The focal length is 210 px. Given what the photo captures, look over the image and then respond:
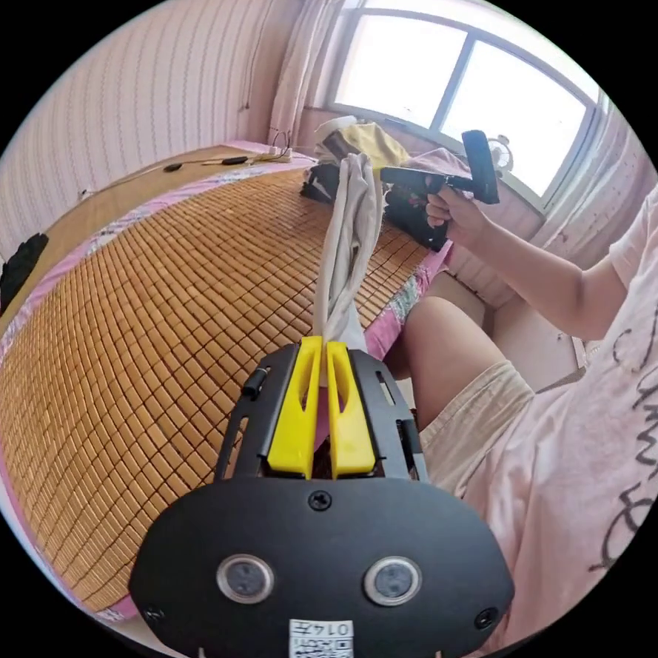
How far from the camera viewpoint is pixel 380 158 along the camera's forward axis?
1.831 ft

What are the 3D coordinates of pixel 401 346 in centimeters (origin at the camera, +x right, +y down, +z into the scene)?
(19.3, 4.6, 53.4)

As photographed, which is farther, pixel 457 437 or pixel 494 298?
pixel 494 298

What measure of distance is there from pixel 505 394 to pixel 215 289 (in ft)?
2.002

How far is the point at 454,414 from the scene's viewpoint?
0.940 ft

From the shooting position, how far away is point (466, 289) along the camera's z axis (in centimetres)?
172.1

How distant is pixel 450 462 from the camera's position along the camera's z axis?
23.8 cm

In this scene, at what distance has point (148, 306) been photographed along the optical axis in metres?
0.377

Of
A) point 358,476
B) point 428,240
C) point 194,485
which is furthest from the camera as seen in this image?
point 428,240

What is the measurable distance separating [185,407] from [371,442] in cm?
35.8

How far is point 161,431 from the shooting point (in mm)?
256

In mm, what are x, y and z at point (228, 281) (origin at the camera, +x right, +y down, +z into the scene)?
(-239, -114, 456)

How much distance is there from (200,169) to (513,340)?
2.318 meters

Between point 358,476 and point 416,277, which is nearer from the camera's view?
point 358,476

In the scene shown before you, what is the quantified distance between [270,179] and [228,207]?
362mm

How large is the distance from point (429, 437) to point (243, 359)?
35.1 centimetres

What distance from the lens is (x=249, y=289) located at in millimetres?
452

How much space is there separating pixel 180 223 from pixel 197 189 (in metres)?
0.324

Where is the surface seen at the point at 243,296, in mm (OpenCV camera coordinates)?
(-190, -73, 438)

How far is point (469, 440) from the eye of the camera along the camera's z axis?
0.242 m

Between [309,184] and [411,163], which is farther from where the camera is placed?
[309,184]

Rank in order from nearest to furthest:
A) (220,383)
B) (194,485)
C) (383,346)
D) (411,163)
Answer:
1. (194,485)
2. (220,383)
3. (383,346)
4. (411,163)

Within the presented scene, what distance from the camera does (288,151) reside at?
1046 millimetres
